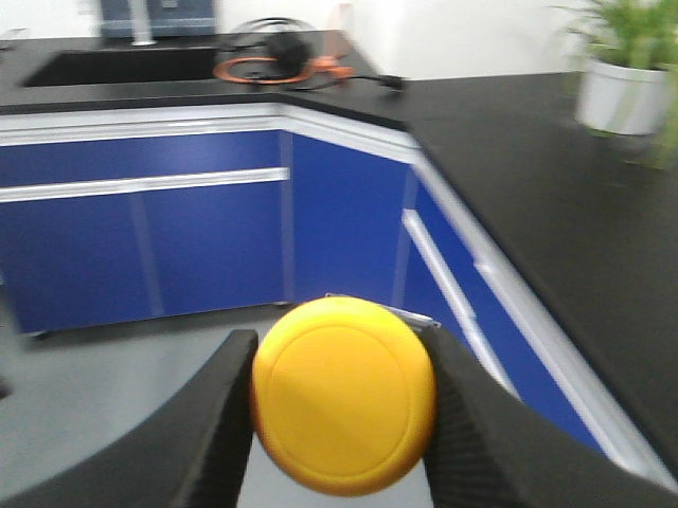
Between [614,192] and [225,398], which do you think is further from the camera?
[614,192]

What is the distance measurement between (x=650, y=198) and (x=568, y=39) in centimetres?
83.9

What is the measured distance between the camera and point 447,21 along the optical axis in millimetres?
1382

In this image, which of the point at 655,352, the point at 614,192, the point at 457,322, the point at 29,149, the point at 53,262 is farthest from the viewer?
the point at 53,262

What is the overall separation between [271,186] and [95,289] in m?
0.599

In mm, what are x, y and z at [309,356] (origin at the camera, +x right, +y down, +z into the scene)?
(-5, 23, 101)

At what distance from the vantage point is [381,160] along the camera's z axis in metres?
1.201

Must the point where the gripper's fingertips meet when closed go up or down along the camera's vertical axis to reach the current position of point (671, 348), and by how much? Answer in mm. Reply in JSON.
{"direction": "down", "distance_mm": 81}

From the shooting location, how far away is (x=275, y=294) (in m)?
1.654

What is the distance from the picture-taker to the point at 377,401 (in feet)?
0.325

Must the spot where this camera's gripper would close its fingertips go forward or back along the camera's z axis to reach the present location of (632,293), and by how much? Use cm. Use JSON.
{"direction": "forward", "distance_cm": 47.9}

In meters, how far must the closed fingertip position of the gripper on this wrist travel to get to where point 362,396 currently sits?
0.021

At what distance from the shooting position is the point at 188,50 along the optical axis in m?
1.500

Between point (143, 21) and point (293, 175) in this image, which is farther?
point (143, 21)

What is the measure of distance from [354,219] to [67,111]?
0.715m

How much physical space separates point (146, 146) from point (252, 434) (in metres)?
1.315

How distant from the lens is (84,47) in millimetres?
1500

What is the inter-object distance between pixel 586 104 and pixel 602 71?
0.236 feet

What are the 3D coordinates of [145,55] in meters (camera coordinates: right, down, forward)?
(-0.543, -0.515, 1.491)

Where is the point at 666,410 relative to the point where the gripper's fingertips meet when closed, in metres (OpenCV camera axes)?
(0.293, 0.124, 0.349)

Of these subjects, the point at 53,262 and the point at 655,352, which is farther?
the point at 53,262

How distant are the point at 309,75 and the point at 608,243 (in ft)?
2.936

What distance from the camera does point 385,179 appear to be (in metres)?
1.222

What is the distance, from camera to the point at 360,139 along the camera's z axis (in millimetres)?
1206

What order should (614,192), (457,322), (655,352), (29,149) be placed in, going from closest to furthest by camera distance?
(655,352)
(614,192)
(457,322)
(29,149)

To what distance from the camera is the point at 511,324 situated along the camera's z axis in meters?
0.789

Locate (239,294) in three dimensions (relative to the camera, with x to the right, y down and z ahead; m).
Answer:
(-0.304, 0.180, 1.628)
